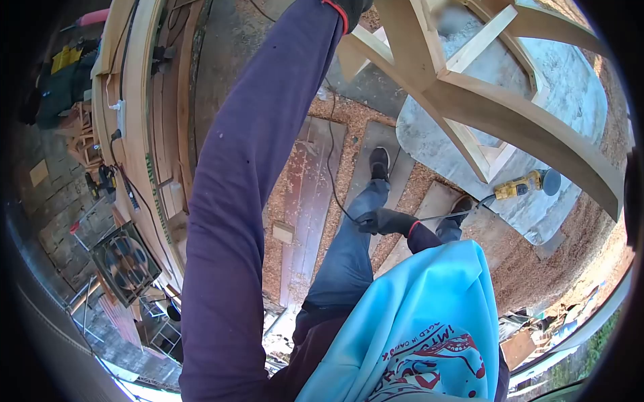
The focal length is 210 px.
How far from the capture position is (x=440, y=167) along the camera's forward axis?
23.93 inches

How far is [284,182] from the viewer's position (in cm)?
132.6

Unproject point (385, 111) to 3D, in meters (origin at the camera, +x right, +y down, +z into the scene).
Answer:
(0.314, -0.445, 0.928)

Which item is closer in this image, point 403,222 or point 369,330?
point 369,330

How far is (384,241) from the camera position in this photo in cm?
132.0

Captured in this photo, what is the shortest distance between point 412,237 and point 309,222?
100.9cm

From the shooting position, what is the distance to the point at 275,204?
1.444 m

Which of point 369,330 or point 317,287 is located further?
point 317,287

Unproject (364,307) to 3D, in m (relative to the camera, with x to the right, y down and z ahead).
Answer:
(0.039, 0.099, 0.170)

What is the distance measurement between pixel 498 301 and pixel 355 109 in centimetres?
187.4

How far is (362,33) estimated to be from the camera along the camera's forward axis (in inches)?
13.27

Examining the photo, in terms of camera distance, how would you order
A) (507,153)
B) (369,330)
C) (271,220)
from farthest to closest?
(271,220), (507,153), (369,330)

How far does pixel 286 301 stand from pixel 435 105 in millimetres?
2356

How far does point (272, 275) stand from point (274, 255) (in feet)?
1.031

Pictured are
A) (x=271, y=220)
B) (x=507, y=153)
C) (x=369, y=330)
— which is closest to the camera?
(x=369, y=330)

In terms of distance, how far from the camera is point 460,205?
37.54 inches

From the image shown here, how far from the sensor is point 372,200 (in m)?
0.840

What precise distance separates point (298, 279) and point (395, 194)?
1219mm

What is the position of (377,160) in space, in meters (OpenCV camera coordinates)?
(0.290, -0.210, 1.041)

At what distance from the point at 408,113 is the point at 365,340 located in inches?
24.78

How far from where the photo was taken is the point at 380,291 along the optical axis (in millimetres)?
182

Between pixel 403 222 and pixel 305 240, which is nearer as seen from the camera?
pixel 403 222

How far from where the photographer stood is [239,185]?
156 mm
